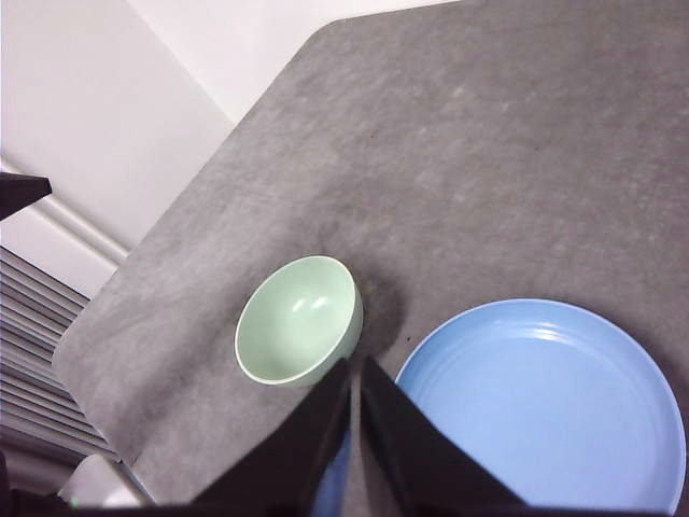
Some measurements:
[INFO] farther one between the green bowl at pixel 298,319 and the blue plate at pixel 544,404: green bowl
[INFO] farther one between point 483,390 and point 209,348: point 209,348
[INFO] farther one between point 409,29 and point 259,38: point 259,38
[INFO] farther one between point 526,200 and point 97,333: point 97,333
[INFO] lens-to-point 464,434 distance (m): 0.366
